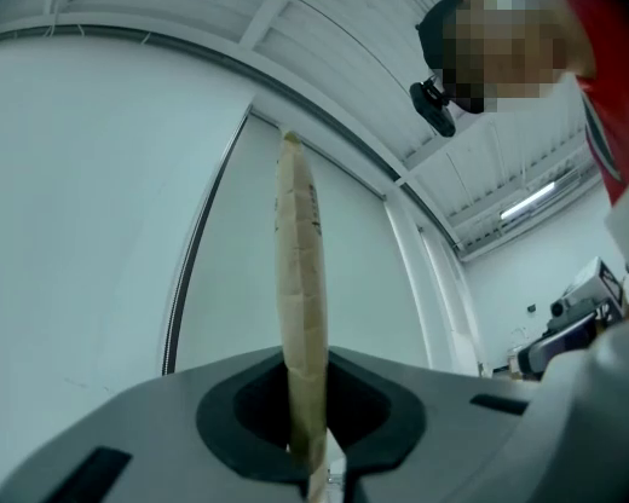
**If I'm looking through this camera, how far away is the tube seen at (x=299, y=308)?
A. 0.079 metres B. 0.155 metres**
A.

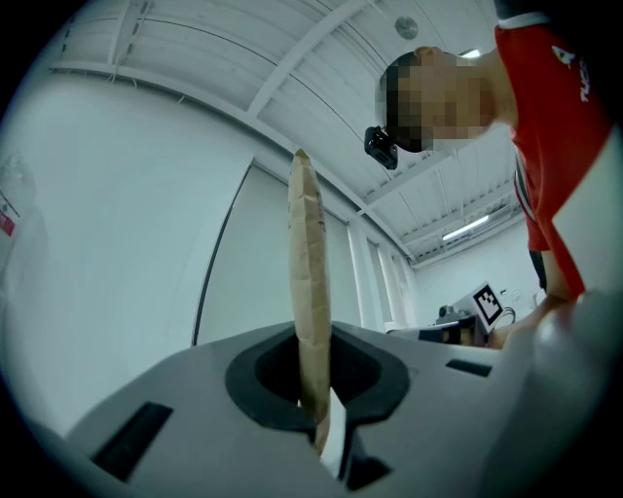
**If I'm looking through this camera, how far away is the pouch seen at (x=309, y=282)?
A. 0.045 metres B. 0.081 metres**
B.

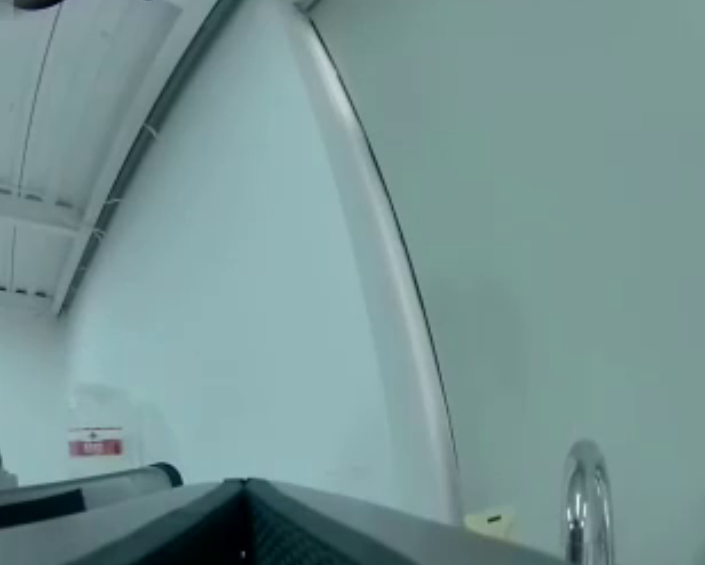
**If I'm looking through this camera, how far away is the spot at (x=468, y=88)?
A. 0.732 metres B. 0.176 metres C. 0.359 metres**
A.

